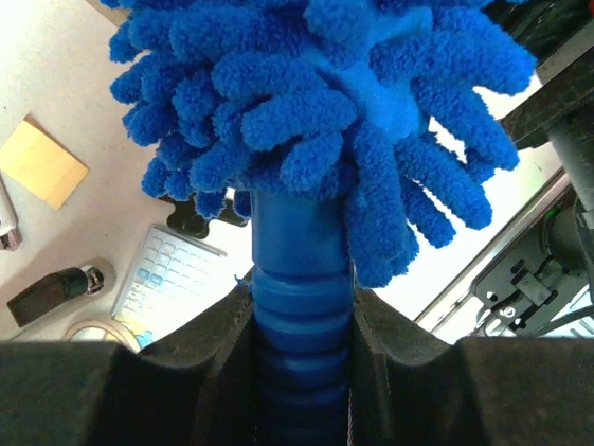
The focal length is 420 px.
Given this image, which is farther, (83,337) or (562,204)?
(83,337)

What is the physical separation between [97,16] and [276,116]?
16.06 inches

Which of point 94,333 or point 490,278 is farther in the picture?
point 94,333

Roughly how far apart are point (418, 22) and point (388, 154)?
28 millimetres

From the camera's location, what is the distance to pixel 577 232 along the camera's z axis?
0.310 m

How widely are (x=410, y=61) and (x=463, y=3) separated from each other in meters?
0.014

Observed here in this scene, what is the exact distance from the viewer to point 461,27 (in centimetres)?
8.6

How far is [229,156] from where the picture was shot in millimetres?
91

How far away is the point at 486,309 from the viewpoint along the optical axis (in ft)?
1.231

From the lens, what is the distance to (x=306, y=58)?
3.33 inches

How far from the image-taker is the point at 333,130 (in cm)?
8.7

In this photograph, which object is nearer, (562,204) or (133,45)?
(133,45)

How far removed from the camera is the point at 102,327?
15.12 inches

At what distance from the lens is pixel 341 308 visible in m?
0.104

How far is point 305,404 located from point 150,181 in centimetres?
6.9

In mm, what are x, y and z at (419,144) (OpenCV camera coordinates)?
(28, -18, 94)

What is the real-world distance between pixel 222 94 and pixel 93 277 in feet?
1.189

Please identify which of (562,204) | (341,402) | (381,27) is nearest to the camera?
(381,27)

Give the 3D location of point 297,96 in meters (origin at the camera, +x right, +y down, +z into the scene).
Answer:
(0.000, -0.025, 0.084)

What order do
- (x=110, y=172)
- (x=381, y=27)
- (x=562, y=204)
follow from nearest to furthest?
1. (x=381, y=27)
2. (x=562, y=204)
3. (x=110, y=172)

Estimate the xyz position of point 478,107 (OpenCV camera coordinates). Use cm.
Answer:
(4.0, -2.5, 9.0)

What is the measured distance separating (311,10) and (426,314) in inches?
13.76

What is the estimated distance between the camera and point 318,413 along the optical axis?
0.104 m
